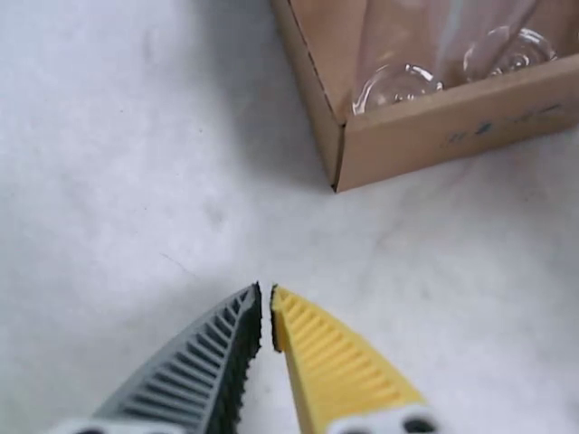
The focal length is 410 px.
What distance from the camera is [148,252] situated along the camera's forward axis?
0.18 m

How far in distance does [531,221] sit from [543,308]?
34 millimetres

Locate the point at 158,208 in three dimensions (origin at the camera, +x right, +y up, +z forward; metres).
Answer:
(-0.058, 0.005, 0.180)

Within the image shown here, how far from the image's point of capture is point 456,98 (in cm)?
13.2

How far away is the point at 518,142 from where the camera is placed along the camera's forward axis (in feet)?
0.59

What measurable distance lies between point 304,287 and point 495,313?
7.5cm

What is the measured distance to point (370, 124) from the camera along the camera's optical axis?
12.6 cm

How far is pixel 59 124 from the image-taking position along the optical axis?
19.4cm

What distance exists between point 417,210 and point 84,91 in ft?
0.54

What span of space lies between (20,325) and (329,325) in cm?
13.9

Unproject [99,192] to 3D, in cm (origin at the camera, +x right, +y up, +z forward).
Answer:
(-8.6, 1.2, 18.4)

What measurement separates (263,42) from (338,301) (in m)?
0.12

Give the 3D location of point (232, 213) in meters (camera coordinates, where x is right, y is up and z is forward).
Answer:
(-0.025, 0.002, 0.177)

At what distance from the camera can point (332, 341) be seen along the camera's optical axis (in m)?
0.11

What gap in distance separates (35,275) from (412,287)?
0.525 ft

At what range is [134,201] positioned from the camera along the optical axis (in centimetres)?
18.2

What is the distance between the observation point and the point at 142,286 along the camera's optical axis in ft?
0.57

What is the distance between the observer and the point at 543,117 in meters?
0.16
